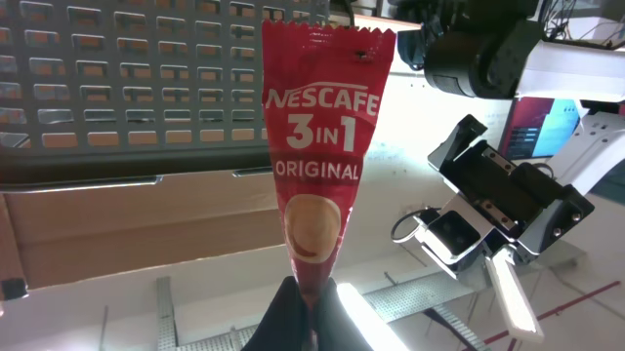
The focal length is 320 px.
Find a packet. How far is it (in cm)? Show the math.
Pixel: (326, 63)
Opposite edges: (307, 303), (329, 26)
Size in the image = √((329 - 307)² + (303 - 26)²) = 278 px
Real size ≈ 7.0 cm
Distance = focal length · real size / size in the image = 320 · 7.0 / 278 = 8.1 cm
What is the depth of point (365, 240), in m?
3.09
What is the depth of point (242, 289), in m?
2.39
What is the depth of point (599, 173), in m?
0.42
